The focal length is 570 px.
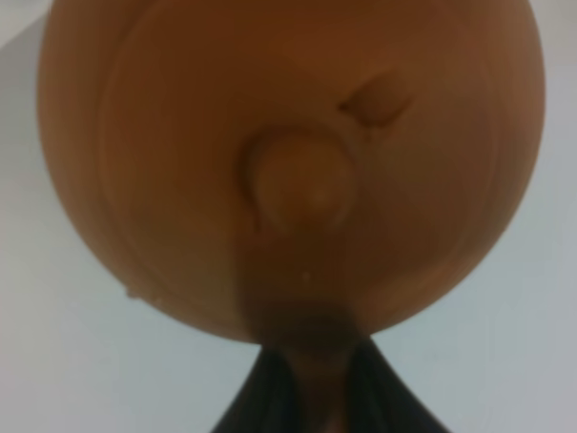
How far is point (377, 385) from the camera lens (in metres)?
0.09

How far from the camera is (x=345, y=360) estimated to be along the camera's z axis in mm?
105

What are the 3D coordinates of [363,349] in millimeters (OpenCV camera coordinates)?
(14, 25, 109)

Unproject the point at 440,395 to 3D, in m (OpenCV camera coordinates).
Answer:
(0.049, 0.058, 0.188)

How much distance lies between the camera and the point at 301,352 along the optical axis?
0.349 feet

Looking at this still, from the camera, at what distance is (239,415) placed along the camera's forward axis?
0.09 m

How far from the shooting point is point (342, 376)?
104 mm

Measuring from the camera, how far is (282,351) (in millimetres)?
110

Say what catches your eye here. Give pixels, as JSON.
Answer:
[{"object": "brown teapot", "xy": [294, 150]}]

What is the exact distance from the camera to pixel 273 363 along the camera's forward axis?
10.4 centimetres

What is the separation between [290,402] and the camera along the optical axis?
96 millimetres
